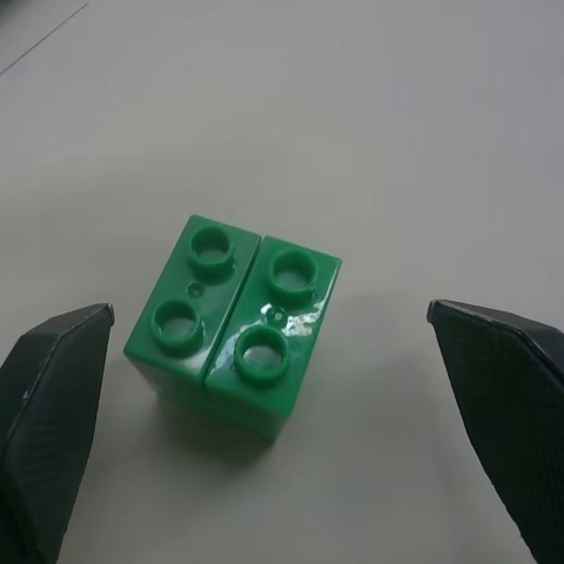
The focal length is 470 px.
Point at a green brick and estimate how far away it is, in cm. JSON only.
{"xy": [253, 381], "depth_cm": 8.1}
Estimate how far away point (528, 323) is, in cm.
7.6
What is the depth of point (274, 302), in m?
0.089
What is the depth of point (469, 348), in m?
0.083
